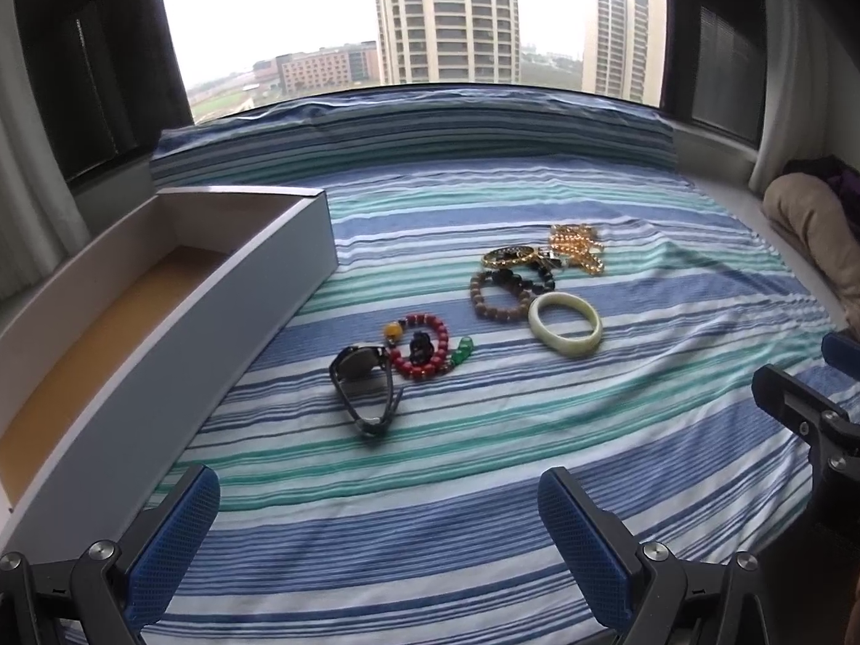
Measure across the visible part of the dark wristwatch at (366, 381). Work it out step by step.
True span: about 7.2 cm
Edge pixels: (349, 345), (388, 426)
Span in the image = sqrt((388 - 349)^2 + (426 - 345)^2) = 90 px
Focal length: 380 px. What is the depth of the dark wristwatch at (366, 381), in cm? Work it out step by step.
Distance = focal length * true span / span in the image = 380 * 7.2 / 90 = 30.4 cm
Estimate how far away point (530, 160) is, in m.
0.64
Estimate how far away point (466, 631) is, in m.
0.19
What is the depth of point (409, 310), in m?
0.38
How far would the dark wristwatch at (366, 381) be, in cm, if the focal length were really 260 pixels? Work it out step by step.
Distance = focal length * true span / span in the image = 260 * 7.2 / 90 = 20.8 cm
